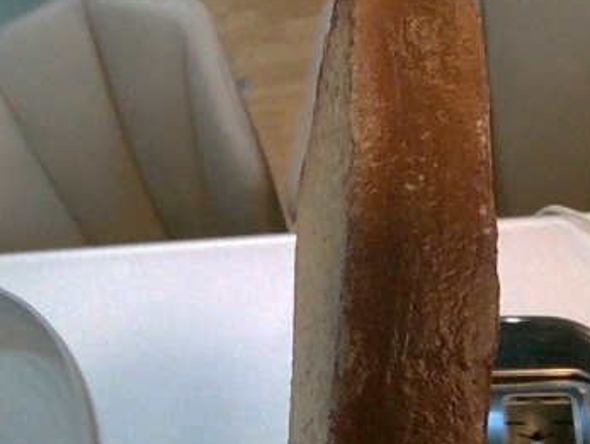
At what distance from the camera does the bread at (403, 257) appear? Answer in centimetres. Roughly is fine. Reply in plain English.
The camera is separated from the bread at (403, 257) by 8 cm.
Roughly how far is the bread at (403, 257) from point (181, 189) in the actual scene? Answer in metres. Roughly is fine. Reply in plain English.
distance from the bread at (403, 257) to point (181, 189) is roughly 0.93 m
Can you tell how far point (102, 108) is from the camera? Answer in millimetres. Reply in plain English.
Relative to the camera, point (102, 108) sits at a depth of 970 mm.
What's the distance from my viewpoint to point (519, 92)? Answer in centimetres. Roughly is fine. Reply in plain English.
Relative to the camera, point (519, 92) sits at a depth of 81 cm.
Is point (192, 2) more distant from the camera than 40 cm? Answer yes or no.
Yes.
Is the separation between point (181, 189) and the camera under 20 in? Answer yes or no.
No.
